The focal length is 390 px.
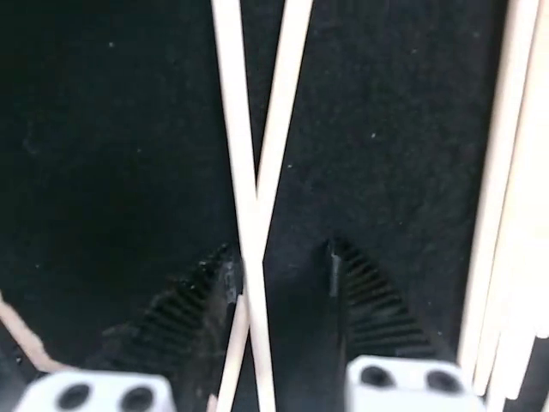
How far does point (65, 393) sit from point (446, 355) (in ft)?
0.250

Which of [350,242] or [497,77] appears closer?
[497,77]

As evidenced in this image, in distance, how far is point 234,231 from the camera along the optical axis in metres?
0.116

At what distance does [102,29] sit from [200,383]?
8.7cm

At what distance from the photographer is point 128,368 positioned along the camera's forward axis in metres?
0.080

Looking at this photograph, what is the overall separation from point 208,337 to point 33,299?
0.070 metres

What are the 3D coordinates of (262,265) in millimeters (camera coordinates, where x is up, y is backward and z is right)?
(-20, -121, -2)

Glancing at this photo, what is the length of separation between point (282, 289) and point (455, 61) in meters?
0.080

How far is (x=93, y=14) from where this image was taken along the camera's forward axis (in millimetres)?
91

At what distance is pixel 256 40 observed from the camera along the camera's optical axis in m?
0.092

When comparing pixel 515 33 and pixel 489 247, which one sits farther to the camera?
pixel 489 247

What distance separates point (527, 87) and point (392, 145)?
0.110 ft

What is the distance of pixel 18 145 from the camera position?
106 millimetres

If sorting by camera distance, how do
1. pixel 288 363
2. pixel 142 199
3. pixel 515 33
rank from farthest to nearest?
pixel 288 363 > pixel 142 199 > pixel 515 33

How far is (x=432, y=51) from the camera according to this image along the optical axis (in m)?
0.092

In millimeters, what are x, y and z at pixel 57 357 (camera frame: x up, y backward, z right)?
(-57, -142, -77)

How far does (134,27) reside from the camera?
92mm

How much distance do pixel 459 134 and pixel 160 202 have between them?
0.083 meters

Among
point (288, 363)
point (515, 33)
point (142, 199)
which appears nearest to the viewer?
point (515, 33)

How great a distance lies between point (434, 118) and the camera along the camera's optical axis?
10.0cm

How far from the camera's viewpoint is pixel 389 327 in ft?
0.293

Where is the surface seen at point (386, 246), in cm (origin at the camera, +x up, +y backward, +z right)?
(-1.4, -11.7, 3.5)
